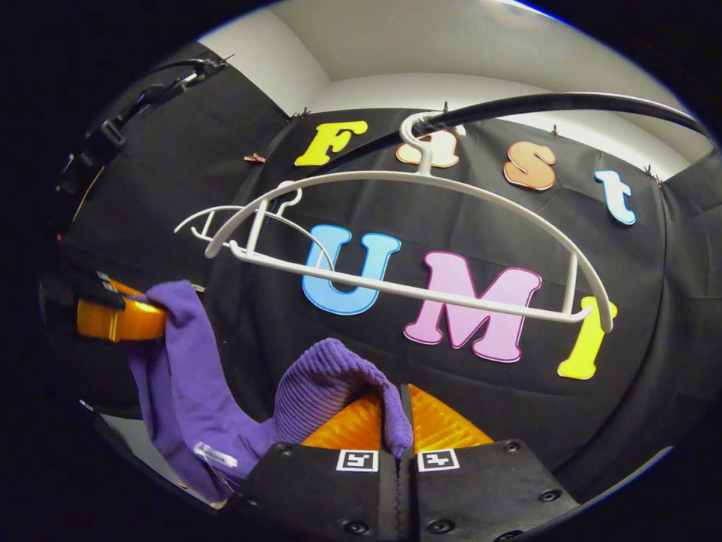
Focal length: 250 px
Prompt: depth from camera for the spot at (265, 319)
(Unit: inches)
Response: 35.2 inches

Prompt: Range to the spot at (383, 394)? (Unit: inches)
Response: 4.4 inches

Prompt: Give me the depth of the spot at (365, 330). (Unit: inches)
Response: 28.9 inches

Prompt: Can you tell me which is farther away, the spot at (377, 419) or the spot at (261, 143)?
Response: the spot at (261, 143)

